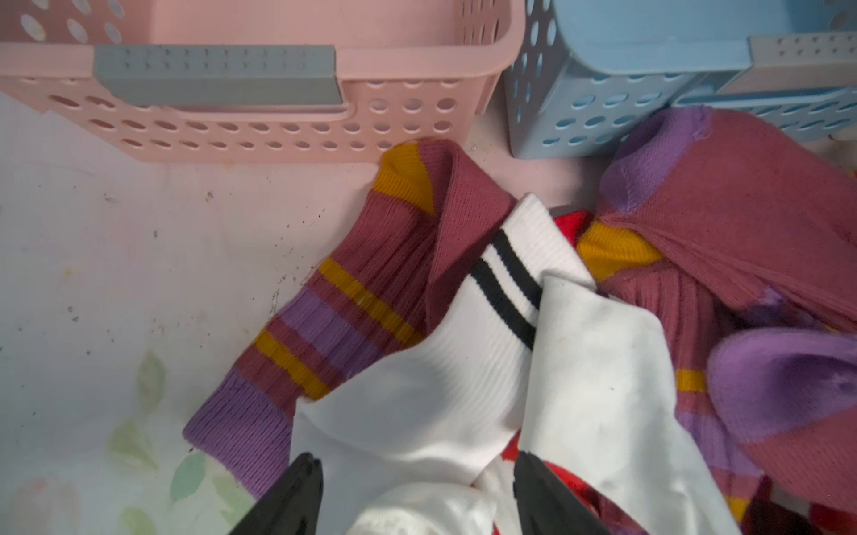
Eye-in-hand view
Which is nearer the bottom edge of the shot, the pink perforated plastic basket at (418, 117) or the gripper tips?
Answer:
the gripper tips
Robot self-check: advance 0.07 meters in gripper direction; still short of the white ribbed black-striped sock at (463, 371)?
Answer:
no
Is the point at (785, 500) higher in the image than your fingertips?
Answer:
no
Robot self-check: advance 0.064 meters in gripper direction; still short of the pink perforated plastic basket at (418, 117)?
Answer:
yes
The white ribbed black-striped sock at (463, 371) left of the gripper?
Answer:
no
